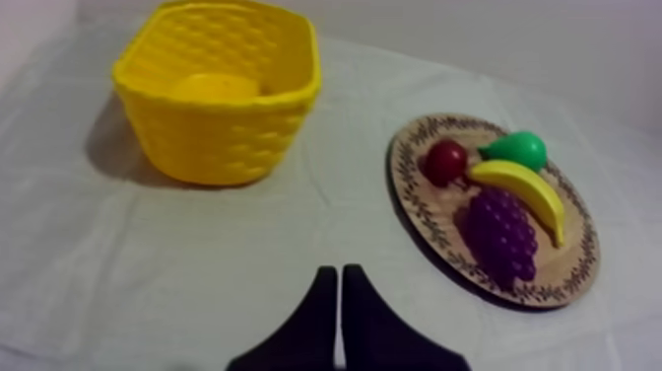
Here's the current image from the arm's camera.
need distance the point at (x=319, y=252) to the point at (x=630, y=71)
I need it in m.
Answer:
0.867
In terms of distance from the camera, does the point at (x=265, y=33) exceed the point at (x=469, y=54)?
Answer:
no
Estimate how far the point at (x=185, y=120) lies from the point at (x=563, y=277) in the physical scene. I need it in m.
Answer:
0.407
the depth at the point at (x=224, y=287)? I need it in m.
Answer:
0.297
Which sits closer to the camera, the point at (x=630, y=71) or the point at (x=185, y=120), in this frame?
Answer:
point at (x=185, y=120)
The point at (x=319, y=252) — depth? I need it in m.
Answer:
0.337
How far is the point at (x=563, y=277) from me, looking through this camera? I need it in m.
Answer:
0.351
What distance separates the point at (x=265, y=33) from the point at (x=224, y=287)? I need it in m.
Answer:
0.326
